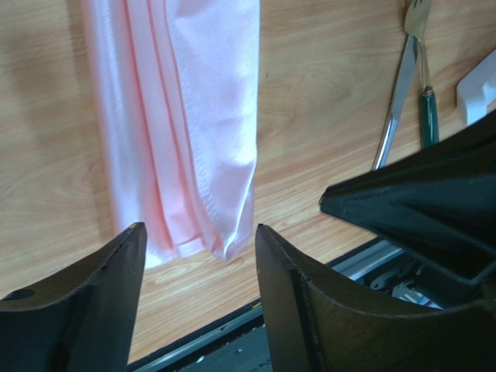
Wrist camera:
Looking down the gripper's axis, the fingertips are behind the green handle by 153 mm.
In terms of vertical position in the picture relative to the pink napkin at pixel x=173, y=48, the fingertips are further down.
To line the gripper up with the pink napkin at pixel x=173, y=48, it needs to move 14 mm to the left.
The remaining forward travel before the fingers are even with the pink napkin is 75 mm.
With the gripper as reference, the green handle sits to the right.
